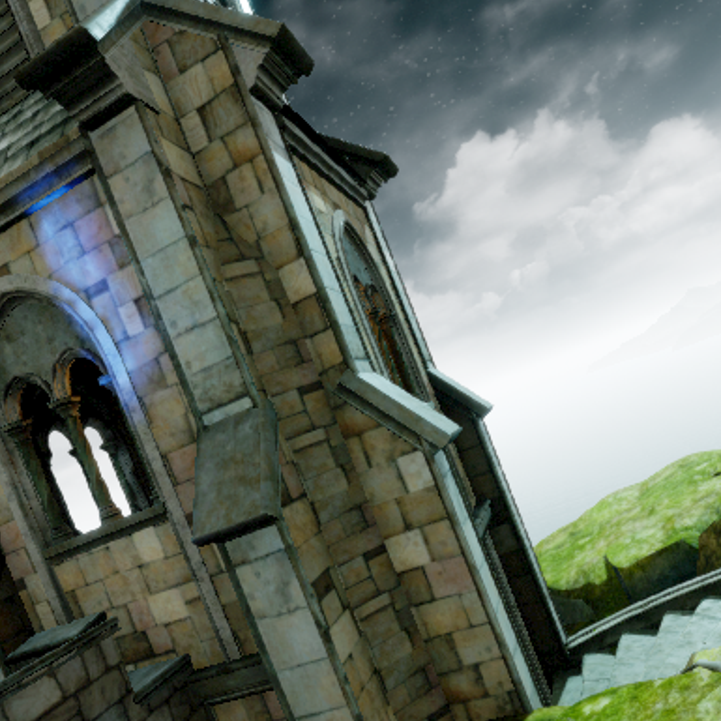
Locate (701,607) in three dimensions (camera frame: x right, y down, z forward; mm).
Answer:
(5119, 3708, 8335)

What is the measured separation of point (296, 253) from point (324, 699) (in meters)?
4.83

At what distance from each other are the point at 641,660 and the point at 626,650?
17.4 inches

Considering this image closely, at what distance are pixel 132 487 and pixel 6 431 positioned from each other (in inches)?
182

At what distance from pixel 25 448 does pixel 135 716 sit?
11.9ft

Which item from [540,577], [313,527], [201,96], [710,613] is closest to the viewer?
[313,527]

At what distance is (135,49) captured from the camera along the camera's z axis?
732cm

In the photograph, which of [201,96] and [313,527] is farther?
[201,96]

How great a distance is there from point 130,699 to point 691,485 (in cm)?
1102

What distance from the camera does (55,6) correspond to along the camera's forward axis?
8139 millimetres

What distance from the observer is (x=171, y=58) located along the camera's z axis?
7.59 metres

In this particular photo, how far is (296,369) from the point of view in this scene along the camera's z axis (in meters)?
6.92

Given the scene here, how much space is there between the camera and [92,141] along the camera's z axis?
7011 mm

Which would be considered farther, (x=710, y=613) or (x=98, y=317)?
(x=710, y=613)

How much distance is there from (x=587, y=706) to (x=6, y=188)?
26.7 ft

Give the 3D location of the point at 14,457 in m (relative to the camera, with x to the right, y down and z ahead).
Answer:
(-4.29, 1.25, 7.54)

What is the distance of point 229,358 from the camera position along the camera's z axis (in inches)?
256

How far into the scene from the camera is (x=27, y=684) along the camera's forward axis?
4.94m

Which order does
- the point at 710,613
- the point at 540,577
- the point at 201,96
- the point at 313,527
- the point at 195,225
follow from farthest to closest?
1. the point at 540,577
2. the point at 710,613
3. the point at 201,96
4. the point at 195,225
5. the point at 313,527

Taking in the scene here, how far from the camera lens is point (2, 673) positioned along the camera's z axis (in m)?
6.85

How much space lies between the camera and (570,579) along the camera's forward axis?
11.8 m

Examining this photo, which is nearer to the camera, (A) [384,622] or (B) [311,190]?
(A) [384,622]

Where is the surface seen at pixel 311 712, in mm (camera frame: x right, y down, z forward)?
(-499, 3589, 5672)
